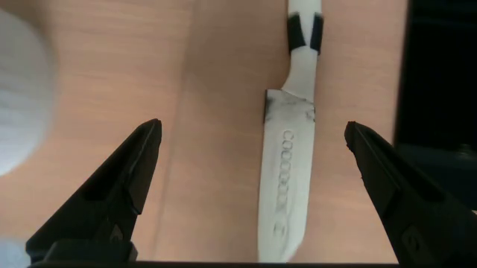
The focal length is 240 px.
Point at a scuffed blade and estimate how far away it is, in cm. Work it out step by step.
Location: (288, 137)
Edge pixels: (260, 175), (310, 178)
Size in the image = √((310 - 260)² + (178 - 175)²) = 50 px
Real size ≈ 3.9 cm
Depth = focal length · real size / size in the image = 240 · 3.9 / 50 = 18.7 cm
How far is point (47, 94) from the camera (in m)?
0.222
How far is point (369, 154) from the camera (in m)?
0.106
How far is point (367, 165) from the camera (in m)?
0.108
